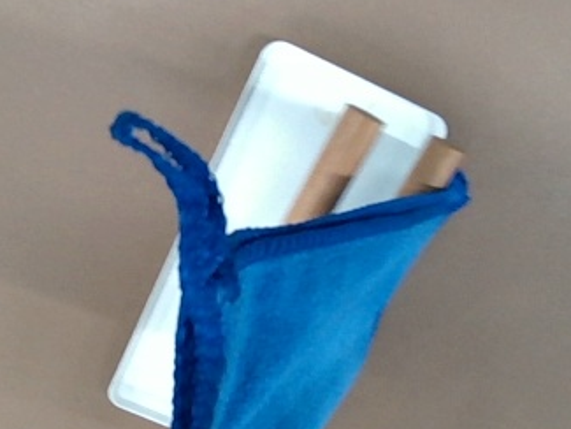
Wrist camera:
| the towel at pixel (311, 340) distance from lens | 23.5 cm |
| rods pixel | (338, 166) |
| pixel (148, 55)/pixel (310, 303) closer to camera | Pixel (310, 303) |
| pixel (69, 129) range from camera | 37.5 cm |
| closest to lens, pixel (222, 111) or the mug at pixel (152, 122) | Not visible |
